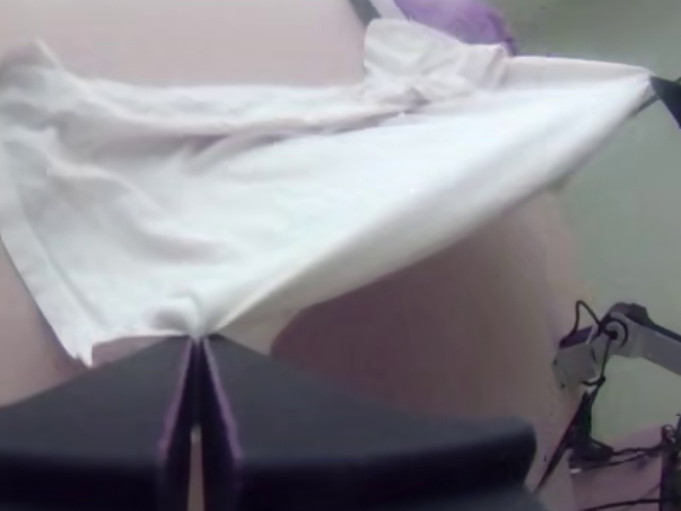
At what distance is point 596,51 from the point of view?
64.57 inches

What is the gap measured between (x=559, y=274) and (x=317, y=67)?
1.738 feet

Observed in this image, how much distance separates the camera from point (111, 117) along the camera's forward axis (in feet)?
1.057

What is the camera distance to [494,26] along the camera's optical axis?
725mm

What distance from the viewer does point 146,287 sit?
298 mm

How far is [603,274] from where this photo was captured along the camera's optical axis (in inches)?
71.00

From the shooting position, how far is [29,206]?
0.268m

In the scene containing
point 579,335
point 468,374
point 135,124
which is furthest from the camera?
point 579,335

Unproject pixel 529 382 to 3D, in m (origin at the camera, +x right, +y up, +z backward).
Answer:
(0.256, -0.163, -0.595)

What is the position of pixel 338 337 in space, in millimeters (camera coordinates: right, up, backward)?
(0, -67, -404)

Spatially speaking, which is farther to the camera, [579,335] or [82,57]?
[579,335]

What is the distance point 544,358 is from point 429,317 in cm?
26.5

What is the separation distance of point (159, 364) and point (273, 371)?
20mm

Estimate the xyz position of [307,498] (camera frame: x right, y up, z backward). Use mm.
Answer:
(-2, -22, -42)

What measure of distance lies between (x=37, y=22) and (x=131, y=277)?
241 mm

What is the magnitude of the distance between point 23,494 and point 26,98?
349 millimetres

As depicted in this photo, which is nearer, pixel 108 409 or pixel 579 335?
pixel 108 409

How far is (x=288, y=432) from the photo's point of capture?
0.162ft

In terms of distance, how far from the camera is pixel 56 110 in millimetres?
296

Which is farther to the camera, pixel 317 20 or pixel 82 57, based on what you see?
pixel 317 20

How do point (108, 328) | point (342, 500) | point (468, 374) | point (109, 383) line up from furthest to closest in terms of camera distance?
1. point (468, 374)
2. point (108, 328)
3. point (109, 383)
4. point (342, 500)

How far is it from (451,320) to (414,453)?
49.3 centimetres

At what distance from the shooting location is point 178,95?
0.381 m
